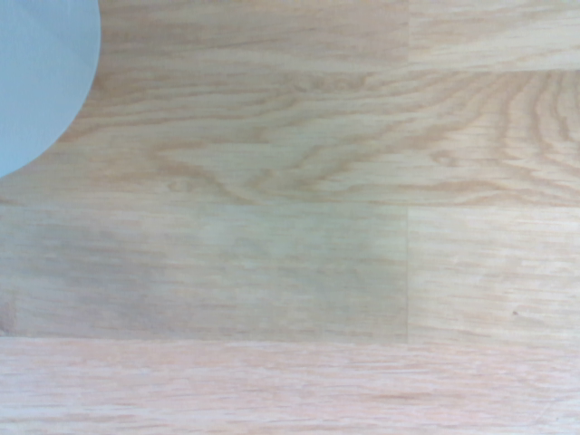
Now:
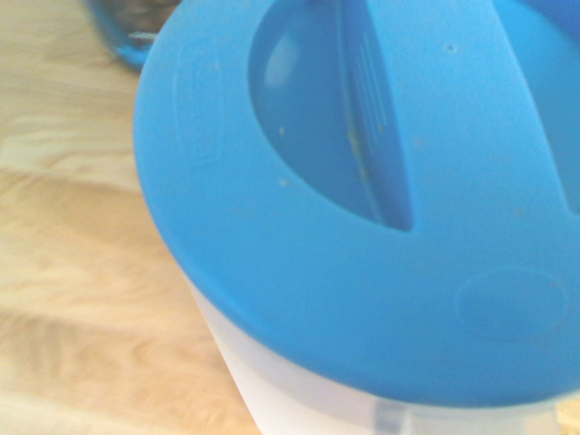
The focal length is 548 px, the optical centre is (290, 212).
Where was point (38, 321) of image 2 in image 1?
out of view
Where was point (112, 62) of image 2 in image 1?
out of view
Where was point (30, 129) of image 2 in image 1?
out of view
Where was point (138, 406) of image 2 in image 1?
out of view
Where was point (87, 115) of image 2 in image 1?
out of view
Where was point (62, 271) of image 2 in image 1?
out of view
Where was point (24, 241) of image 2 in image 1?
out of view
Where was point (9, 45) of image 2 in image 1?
out of view
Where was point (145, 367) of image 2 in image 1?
out of view
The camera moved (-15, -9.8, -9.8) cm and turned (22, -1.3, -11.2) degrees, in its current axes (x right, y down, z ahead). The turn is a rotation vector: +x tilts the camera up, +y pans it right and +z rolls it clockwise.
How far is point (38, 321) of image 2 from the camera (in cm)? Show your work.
Same point in image 1: out of view, so can't triangulate
Depth by eye ≈ 35.0 cm
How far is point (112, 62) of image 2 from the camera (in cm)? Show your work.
Same point in image 1: out of view, so can't triangulate
Depth by eye ≈ 44.3 cm
